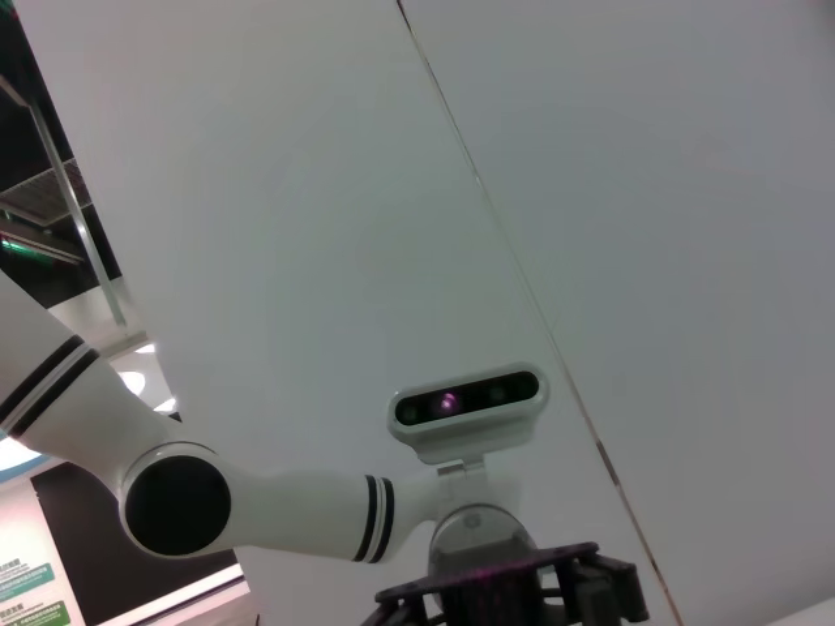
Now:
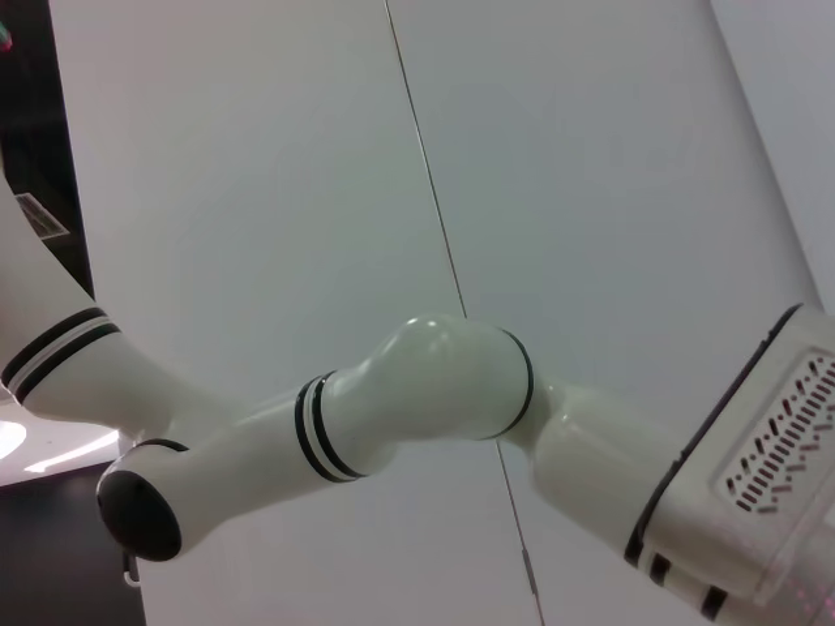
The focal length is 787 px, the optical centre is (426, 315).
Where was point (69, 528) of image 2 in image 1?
hidden
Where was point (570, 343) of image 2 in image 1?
[617, 226]
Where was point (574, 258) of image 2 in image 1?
[607, 130]
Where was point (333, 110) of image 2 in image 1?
[312, 22]
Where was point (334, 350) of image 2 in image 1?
[368, 283]
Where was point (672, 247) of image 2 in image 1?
[717, 92]
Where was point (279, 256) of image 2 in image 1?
[292, 196]
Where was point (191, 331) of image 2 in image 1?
[222, 293]
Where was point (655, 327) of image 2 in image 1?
[710, 189]
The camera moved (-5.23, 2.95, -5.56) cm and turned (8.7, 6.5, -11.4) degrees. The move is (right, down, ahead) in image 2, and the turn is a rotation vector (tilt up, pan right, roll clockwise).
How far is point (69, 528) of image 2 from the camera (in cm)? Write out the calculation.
In image 1: hidden, so can't triangulate
Estimated depth ~ 249.4 cm
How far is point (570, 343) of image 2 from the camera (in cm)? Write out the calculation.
In image 1: (617, 226)
Lens distortion: small
Corrected for the turn = (617, 226) rotated by (-8.7, -6.5, 11.4) degrees = (526, 376)
Disparity in x = 526 - 570 = -44 px
Pixels from centre = 526 - 426 = 100 px
Depth = (focal length * move right - pixels from centre * move ahead) / disparity = (787 * (-5.23) - 100 * (-5.56)) / (-44) = (-4116.01 - (-556)) / (-44) = -3560.01 / (-44) = 80.9 cm
